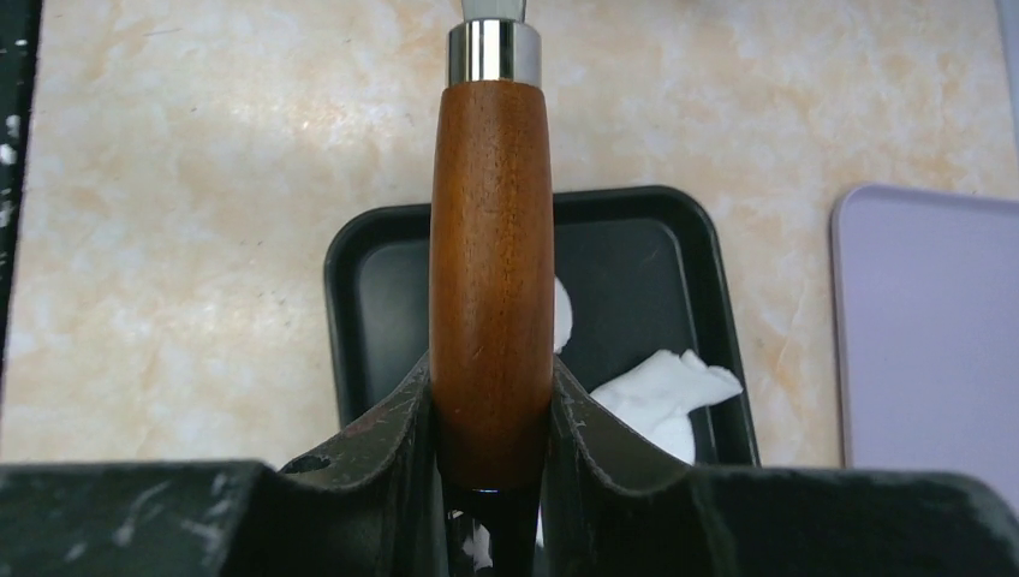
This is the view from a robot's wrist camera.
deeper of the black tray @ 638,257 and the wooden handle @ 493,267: the black tray
